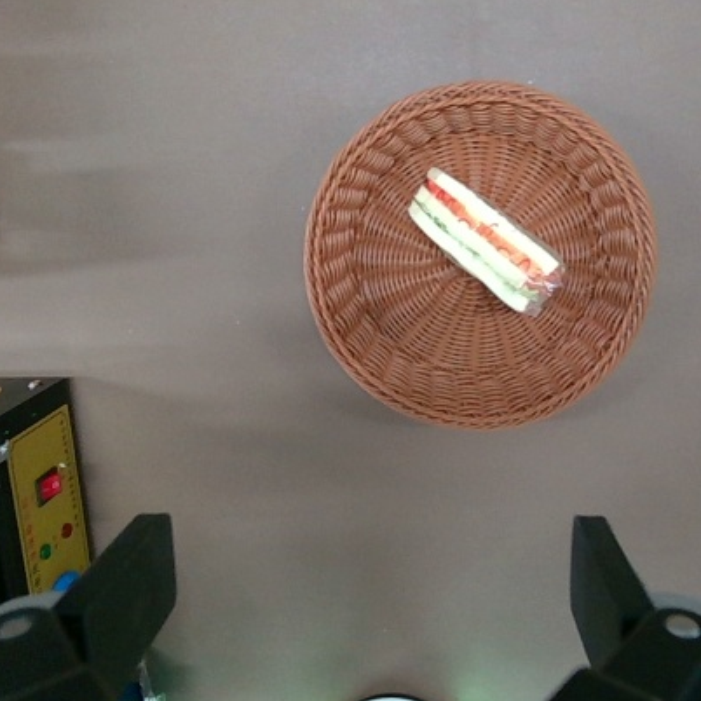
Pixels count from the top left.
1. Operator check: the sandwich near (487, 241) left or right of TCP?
Right.
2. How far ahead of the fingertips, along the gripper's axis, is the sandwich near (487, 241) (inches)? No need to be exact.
Roughly 14 in.
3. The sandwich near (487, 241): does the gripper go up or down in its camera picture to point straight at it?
Up.
